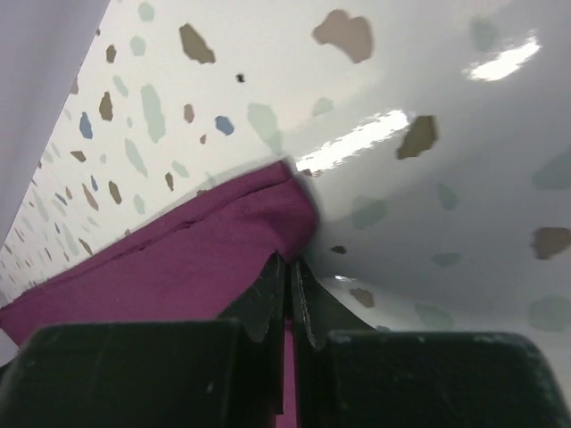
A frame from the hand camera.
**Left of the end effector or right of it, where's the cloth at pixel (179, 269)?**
Left, I think.

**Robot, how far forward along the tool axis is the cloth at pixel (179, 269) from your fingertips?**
25 mm more.

